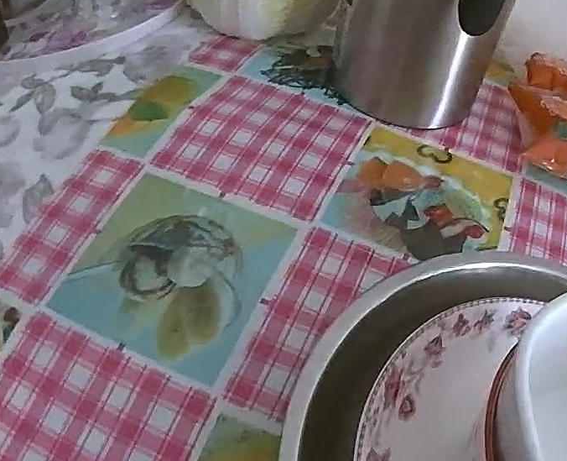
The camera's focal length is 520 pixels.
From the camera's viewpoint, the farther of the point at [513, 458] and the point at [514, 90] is the point at [514, 90].
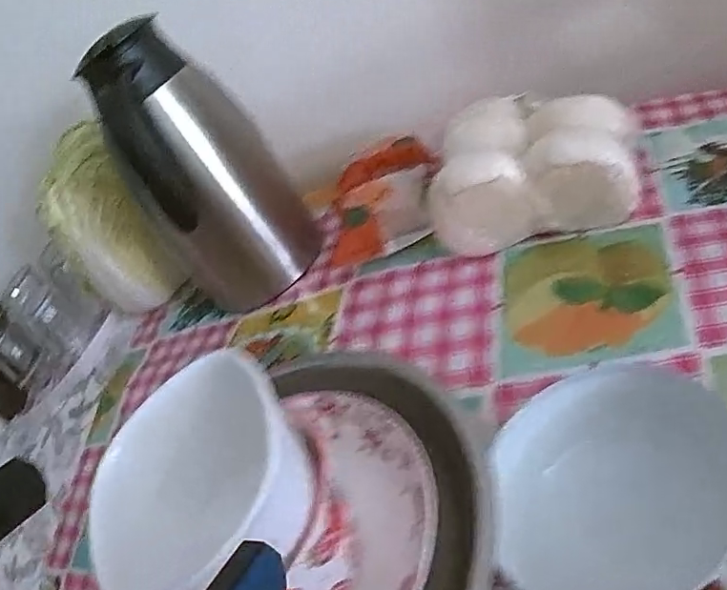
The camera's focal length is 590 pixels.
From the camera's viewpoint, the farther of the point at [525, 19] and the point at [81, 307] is the point at [81, 307].
